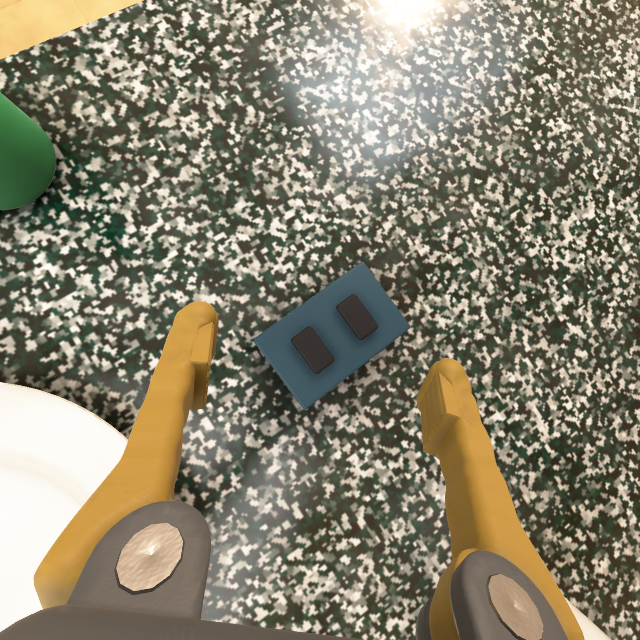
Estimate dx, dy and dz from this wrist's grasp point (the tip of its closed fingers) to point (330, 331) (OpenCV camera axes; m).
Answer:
(0.005, -0.010, 0.045)

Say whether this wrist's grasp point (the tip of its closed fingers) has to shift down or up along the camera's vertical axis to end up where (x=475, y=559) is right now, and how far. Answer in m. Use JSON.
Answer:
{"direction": "down", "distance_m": 0.031}

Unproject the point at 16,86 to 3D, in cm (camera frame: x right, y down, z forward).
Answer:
(-21.3, -16.4, 19.4)

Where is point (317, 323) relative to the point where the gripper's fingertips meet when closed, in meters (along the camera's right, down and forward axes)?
(-0.004, -0.015, 0.044)

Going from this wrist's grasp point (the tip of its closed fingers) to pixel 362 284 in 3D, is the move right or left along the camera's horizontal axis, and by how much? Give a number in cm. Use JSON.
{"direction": "right", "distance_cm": 2.6}

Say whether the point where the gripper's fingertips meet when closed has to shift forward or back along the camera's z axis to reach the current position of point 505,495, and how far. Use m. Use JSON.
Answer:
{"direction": "back", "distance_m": 0.060}

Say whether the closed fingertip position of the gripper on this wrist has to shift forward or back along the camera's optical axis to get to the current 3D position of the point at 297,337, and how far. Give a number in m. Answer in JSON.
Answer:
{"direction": "forward", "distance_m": 0.038}

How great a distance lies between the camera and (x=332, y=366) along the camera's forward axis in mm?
178

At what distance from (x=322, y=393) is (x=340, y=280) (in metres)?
0.074

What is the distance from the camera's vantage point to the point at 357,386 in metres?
0.205

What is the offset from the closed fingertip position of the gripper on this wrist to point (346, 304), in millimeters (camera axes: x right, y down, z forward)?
(15, -27, 43)

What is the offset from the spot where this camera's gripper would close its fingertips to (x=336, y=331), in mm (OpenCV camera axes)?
(9, -10, 45)

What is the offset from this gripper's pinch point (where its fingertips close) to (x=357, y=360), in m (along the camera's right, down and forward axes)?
(0.022, 0.009, 0.046)

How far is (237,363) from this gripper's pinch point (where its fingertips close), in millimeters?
88

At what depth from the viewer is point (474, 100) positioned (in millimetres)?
233

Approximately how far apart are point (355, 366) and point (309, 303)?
2.00 inches

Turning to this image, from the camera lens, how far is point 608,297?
234 millimetres

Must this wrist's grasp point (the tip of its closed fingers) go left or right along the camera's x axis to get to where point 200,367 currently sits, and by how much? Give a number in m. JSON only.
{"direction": "left", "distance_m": 0.042}

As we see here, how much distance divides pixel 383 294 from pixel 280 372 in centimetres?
8.5

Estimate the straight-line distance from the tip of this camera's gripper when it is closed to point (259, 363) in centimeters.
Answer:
8.0
